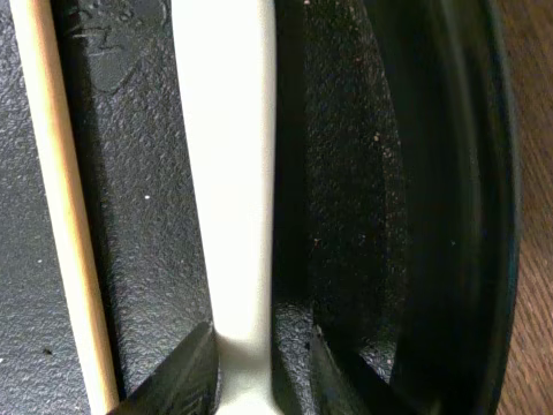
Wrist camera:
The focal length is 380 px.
The spot at pixel (134, 90) has a depth from the camera of 9 cm.
The spot at pixel (38, 201) has a depth from the camera of 10 cm.
The spot at pixel (309, 118) has a depth from the camera of 9 cm.
The spot at pixel (536, 239) has a depth from the camera of 10 cm.
The spot at pixel (429, 25) has a depth from the camera of 9 cm.
